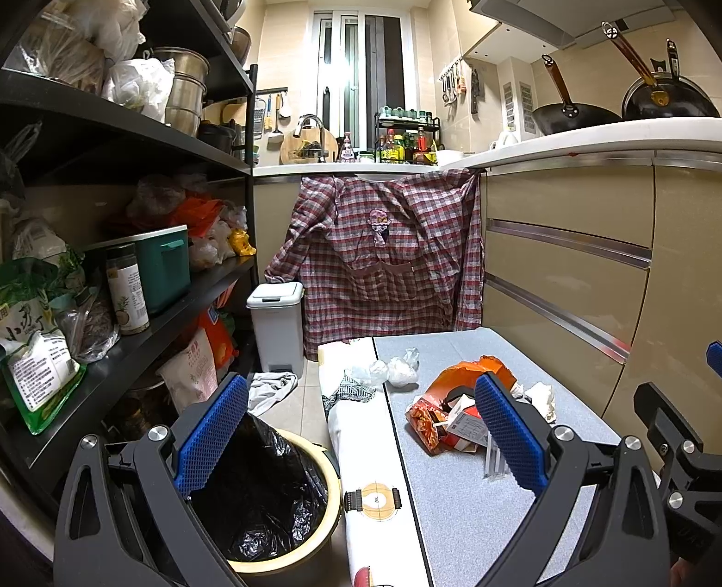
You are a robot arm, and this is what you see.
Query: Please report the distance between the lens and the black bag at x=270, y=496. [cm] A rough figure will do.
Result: Approximately 37 centimeters.
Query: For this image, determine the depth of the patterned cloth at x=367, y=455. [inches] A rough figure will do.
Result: Approximately 14 inches.
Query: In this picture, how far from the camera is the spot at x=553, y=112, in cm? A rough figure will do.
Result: Approximately 58 centimeters.
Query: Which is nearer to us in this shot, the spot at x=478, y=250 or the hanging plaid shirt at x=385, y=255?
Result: The spot at x=478, y=250.
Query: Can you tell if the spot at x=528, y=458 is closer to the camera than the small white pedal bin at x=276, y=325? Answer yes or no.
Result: Yes.
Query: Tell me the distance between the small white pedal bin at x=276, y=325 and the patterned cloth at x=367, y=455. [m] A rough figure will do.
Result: Approximately 0.72 meters.
